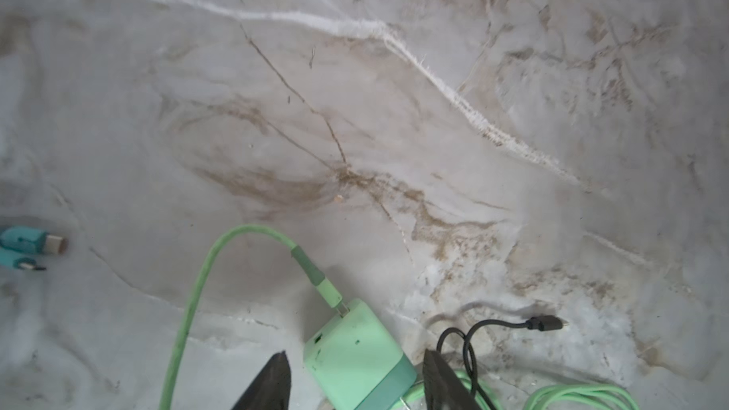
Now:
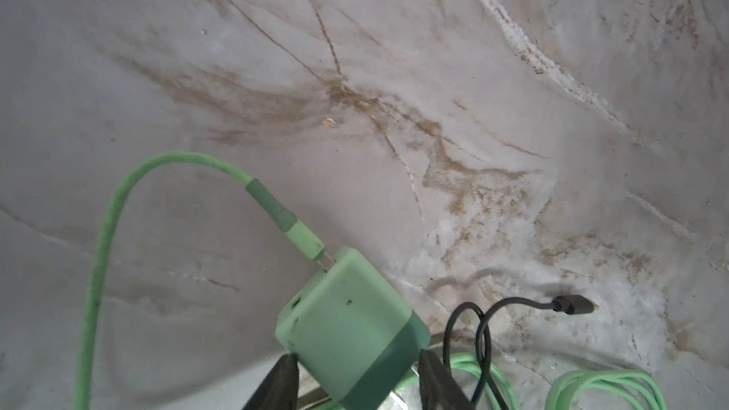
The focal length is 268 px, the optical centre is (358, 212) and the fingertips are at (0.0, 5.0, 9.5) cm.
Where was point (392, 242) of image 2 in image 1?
[390, 285]
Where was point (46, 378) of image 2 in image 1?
[145, 399]
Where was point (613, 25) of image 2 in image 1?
[557, 102]
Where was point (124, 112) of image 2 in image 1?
[199, 205]
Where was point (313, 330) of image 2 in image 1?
[331, 360]
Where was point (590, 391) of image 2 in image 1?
[570, 404]
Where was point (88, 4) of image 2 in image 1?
[177, 137]
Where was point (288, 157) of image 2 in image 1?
[310, 227]
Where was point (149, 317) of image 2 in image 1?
[214, 351]
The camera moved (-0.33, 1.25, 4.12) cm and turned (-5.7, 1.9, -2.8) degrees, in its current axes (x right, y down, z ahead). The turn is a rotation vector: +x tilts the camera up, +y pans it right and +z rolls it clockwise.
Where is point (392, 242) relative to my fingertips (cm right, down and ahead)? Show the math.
Same point in image 1: (390, 285)
Lens distortion: small, but non-square pixels can throw off triangulation
Estimated depth ≈ 12.3 cm
Right of the camera = (x - centre x) * depth / focal length = (392 - 358) * 12.3 / 268 = 1.6 cm
Down from the camera = (y - centre y) * depth / focal length = (242 - 212) * 12.3 / 268 = 1.4 cm
From the fingertips = (right, down, depth) - fingertips = (1.6, 1.4, 12.3) - (0.0, 5.0, 9.5) = (1.6, -3.6, 2.8) cm
Is that point where the fingertips would close? no
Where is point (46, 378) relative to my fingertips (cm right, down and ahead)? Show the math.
Same point in image 1: (145, 399)
Lens distortion: small
Without the rotation = (145, 399) rotated by (5.7, -1.9, 2.8) degrees = (136, 356)
Shift in x = 136 - 46 = 90 px
Pixels from centre = 136 - 358 = -222 px
Depth = (focal length * move right - pixels from centre * move ahead) / shift = (268 * (-0.33) - (-222) * 4.12) / 90 = (-88.44 - (-914.64)) / 90 = 826.2 / 90 = 9.2 cm
Right of the camera ≈ -10.8 cm
Down from the camera ≈ 5.3 cm
From the fingertips = (right, down, depth) - fingertips = (-10.8, 5.3, 9.2) - (0.0, 5.0, 9.5) = (-10.8, 0.3, -0.3) cm
Is that point where the fingertips would close? no
